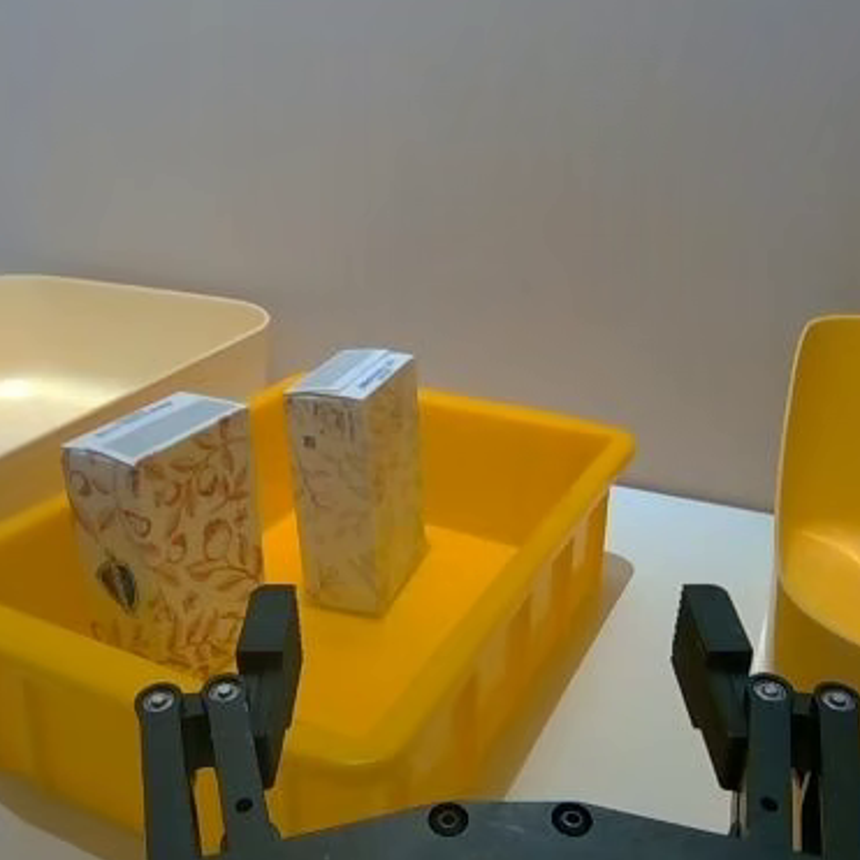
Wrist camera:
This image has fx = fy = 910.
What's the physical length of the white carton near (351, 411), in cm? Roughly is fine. 11 cm
